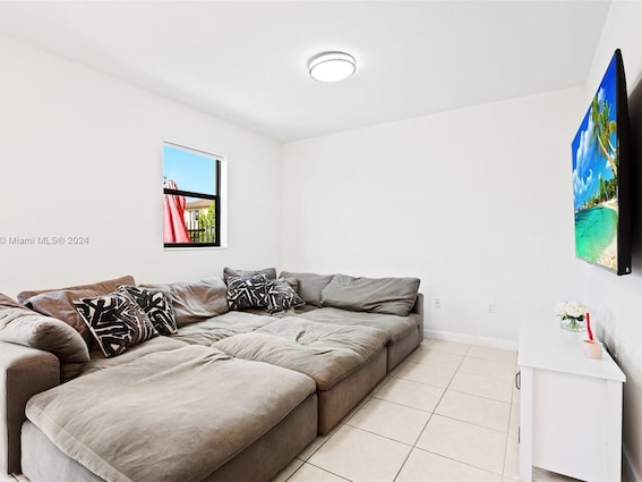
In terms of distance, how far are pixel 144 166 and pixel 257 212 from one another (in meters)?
1.62

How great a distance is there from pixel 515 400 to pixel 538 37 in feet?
8.11

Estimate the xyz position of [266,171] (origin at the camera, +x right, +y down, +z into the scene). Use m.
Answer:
(-0.74, -0.93, 4.64)

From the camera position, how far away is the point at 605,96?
5.42 ft

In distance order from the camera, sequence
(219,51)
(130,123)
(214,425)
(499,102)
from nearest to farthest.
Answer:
(214,425) → (219,51) → (130,123) → (499,102)

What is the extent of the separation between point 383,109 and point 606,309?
2560 mm

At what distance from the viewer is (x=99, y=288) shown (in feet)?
8.17

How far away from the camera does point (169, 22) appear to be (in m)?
2.14

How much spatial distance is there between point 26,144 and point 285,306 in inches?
96.8

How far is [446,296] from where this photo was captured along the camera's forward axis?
149 inches

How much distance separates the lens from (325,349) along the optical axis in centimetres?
225

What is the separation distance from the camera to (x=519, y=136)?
11.3 feet

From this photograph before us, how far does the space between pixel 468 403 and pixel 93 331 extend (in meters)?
2.47

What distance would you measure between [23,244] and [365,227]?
128 inches

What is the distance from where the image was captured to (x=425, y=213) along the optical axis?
390cm

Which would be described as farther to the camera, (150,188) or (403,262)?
(403,262)

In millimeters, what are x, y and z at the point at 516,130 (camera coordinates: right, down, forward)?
(1889, -1063, 3450)

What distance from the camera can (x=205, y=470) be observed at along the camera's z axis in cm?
116

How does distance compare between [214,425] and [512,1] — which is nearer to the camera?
[214,425]

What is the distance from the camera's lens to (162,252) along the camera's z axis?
3272 millimetres

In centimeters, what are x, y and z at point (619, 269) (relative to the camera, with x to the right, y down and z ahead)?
(121, 11, 146)

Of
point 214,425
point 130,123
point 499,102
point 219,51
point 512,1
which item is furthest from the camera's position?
point 499,102

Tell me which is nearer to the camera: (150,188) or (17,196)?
(17,196)
